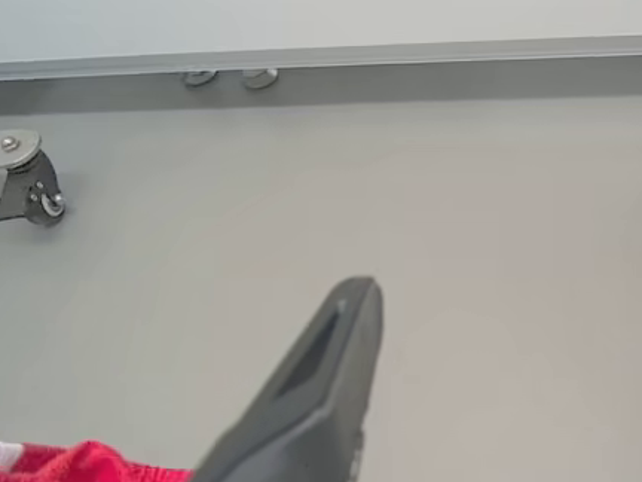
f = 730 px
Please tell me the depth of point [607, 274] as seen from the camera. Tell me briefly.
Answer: Point [607, 274] is at a depth of 0.559 meters.
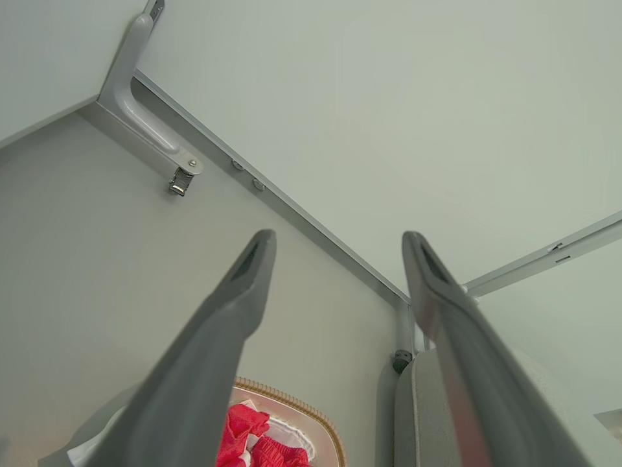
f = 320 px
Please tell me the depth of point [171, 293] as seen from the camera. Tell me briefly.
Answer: Point [171, 293] is at a depth of 0.585 meters.
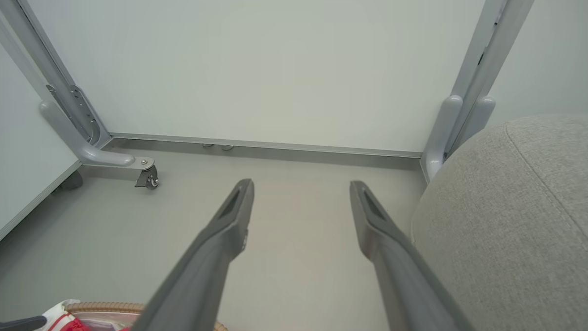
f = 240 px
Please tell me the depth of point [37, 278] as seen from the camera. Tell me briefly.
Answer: Point [37, 278] is at a depth of 0.496 meters.
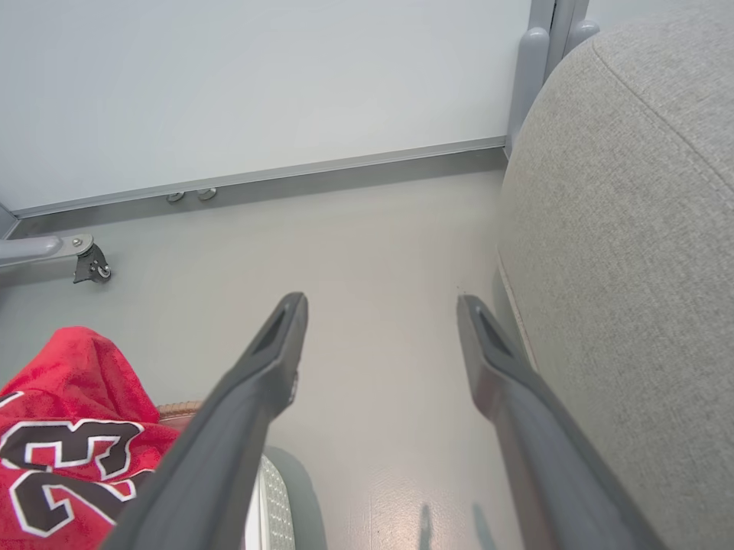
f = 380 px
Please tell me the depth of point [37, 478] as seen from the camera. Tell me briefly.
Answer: Point [37, 478] is at a depth of 0.198 meters.
